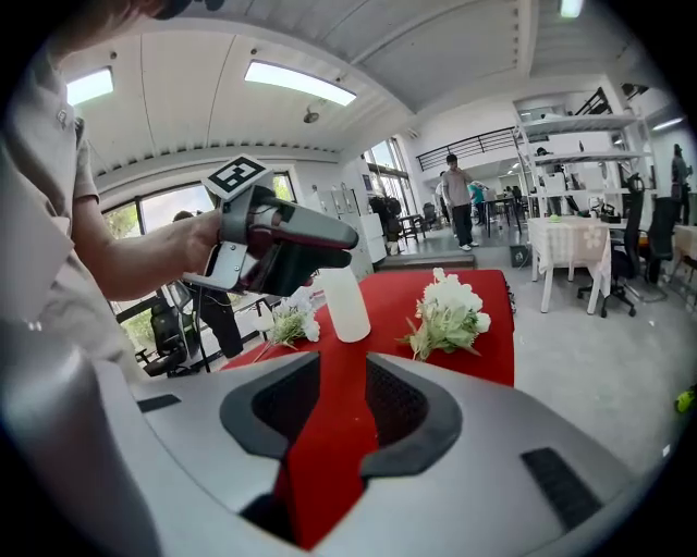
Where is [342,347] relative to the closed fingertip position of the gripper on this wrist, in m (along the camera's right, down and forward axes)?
(-0.002, 0.124, 0.273)

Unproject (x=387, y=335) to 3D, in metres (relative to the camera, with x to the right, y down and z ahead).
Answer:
(0.097, 0.146, 0.374)

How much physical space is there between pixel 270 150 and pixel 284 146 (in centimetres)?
32.6

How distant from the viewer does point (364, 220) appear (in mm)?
3197

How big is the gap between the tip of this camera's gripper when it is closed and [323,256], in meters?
0.125

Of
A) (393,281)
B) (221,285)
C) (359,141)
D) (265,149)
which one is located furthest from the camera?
(359,141)

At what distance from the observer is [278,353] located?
0.419 m

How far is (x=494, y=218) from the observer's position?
3.231m

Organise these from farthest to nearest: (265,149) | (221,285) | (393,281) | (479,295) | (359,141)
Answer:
(359,141) → (265,149) → (393,281) → (479,295) → (221,285)

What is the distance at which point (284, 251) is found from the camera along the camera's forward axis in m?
0.180

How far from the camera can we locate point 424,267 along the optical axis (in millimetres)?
2688

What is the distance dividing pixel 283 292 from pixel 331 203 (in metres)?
2.836

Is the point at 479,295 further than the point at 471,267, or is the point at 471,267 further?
the point at 471,267

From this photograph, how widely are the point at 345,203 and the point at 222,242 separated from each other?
309.2cm

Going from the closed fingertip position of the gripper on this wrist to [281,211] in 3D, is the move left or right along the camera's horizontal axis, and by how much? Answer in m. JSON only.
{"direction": "left", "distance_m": 0.059}

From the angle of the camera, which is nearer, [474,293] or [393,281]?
[474,293]

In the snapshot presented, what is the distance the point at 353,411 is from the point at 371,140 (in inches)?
150.75

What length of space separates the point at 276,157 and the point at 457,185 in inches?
123.06

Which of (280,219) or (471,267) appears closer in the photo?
(280,219)

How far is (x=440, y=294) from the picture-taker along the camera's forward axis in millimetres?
284

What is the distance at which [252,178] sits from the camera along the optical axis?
0.479ft

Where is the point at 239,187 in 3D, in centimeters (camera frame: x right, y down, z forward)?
(-10.9, -8.9, 13.9)

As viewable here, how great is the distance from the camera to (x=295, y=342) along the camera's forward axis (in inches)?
17.57

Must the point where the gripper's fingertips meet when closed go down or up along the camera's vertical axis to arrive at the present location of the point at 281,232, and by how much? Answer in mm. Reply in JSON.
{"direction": "up", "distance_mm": 95}

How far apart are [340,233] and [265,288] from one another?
0.369 ft

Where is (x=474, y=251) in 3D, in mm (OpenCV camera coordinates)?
(2233, -397, 2446)

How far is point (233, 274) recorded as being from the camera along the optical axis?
14.3cm
